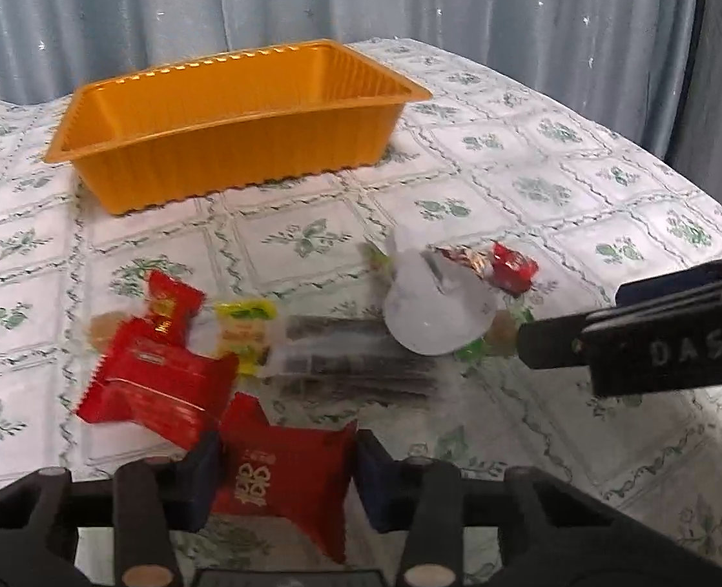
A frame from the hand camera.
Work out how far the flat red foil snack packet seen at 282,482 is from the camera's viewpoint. 13.0 centimeters
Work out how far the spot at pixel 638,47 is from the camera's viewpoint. 102.2 centimeters
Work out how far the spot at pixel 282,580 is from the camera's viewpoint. 5.7 centimeters
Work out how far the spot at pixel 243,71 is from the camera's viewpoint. 44.4 centimeters
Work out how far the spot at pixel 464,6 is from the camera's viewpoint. 87.1 centimeters
